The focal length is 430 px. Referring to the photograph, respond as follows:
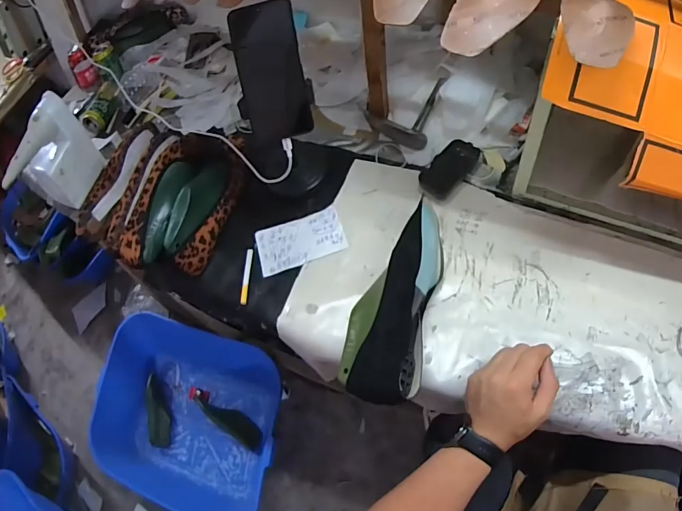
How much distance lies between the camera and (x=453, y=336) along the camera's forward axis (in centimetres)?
51.3

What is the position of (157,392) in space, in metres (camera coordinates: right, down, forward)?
(-0.617, 0.436, 1.253)

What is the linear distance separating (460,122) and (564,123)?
162 millimetres

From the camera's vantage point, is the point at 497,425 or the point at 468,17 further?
the point at 497,425

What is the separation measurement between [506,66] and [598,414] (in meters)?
0.547

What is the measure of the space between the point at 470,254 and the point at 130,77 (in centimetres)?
83.8

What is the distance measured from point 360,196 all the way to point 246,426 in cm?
88.0

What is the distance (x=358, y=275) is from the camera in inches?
22.99

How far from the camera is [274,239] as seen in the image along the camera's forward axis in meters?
0.632

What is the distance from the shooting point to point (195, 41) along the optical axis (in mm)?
926

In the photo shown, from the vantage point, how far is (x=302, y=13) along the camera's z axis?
85.7 centimetres

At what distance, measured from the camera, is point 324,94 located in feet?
2.476

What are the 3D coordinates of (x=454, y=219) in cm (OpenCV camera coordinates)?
(16.0, -5.0, 59.2)

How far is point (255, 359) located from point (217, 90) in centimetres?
72.8

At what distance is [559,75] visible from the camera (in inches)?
14.45

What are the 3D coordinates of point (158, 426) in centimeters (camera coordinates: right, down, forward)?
(-61.6, 53.4, 121.1)

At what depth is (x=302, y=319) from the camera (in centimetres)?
55.3

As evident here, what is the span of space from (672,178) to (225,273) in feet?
1.944

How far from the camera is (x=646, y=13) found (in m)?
0.323
